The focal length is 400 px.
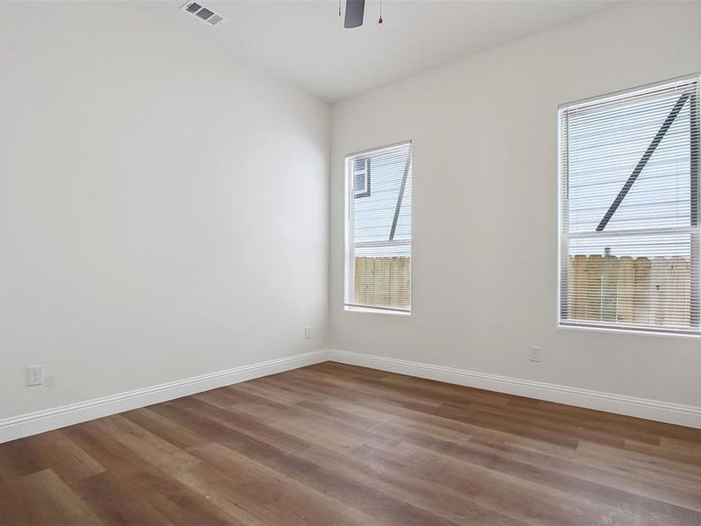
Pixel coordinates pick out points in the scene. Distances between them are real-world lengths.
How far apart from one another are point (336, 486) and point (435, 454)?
0.64 metres

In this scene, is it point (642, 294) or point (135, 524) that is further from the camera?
point (642, 294)

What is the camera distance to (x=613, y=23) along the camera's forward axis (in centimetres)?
301

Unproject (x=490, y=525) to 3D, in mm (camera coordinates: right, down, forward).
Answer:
(571, 1071, 1642)

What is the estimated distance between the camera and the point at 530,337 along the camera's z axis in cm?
336

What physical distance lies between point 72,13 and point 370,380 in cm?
370

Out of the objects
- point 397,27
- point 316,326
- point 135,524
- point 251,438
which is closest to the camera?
point 135,524

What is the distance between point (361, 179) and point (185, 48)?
215cm

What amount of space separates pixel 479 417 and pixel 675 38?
299cm

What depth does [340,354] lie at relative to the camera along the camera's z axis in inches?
186

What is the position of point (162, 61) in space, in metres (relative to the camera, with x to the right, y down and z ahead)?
(-1.52, -1.63, 3.29)

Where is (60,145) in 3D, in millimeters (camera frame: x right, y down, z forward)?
(-1939, -790, 2731)

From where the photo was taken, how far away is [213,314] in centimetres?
365

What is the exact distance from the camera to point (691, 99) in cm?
278

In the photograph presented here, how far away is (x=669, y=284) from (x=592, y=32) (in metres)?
1.99

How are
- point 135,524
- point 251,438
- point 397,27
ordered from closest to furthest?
point 135,524
point 251,438
point 397,27

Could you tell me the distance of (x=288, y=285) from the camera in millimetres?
4368

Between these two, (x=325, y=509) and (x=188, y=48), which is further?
(x=188, y=48)

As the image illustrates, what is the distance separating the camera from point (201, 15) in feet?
10.6

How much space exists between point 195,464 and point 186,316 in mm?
1509

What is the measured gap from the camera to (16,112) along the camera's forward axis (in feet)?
8.36

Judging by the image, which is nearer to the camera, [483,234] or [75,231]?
[75,231]

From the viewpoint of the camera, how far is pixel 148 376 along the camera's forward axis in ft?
10.5
